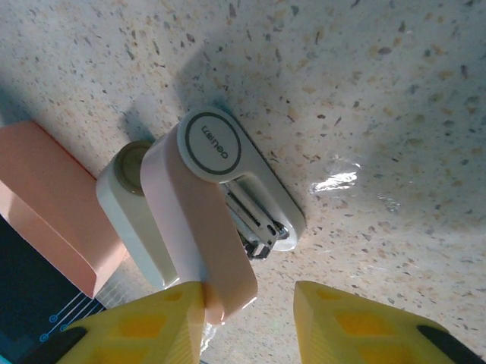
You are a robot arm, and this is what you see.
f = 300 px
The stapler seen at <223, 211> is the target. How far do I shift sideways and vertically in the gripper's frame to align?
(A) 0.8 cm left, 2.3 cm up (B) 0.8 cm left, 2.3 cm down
A
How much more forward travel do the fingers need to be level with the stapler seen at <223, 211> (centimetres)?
1.2 cm
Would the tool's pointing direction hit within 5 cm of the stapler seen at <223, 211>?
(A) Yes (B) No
A
